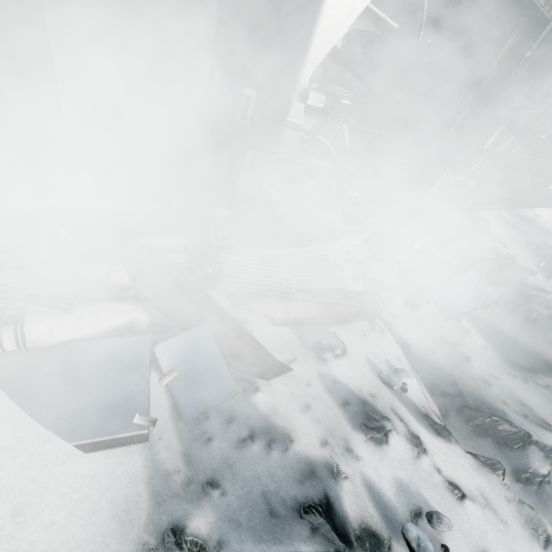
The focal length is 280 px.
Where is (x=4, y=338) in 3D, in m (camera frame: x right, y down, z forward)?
(-1.59, 0.37, 1.62)

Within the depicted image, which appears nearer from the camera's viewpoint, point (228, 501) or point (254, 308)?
point (228, 501)

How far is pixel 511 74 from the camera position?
390 cm

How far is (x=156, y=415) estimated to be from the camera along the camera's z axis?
1764 millimetres

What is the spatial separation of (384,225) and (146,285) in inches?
134

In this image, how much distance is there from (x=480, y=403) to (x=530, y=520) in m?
1.21

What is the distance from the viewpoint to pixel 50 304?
5.80 ft

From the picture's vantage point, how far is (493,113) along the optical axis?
4207mm

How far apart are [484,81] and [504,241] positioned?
381 centimetres

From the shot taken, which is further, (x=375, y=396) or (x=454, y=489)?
(x=375, y=396)

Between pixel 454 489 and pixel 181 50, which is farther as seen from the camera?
pixel 181 50

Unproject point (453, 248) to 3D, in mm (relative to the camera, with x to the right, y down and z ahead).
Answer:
(2963, -454, 4613)

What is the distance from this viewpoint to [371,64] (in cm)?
1153

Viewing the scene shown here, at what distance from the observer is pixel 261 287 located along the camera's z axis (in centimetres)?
242

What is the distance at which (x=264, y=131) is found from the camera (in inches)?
90.7

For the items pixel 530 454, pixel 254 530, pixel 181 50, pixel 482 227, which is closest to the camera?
pixel 254 530

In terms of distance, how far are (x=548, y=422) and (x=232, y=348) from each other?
3406 mm

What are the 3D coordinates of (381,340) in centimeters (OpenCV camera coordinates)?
(105, 64, 274)

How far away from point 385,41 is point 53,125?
43.6 ft

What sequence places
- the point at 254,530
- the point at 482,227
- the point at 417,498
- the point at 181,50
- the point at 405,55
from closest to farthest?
1. the point at 254,530
2. the point at 417,498
3. the point at 181,50
4. the point at 482,227
5. the point at 405,55

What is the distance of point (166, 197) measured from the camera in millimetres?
2871

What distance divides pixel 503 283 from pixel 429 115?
55.5ft

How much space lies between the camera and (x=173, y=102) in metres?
2.27
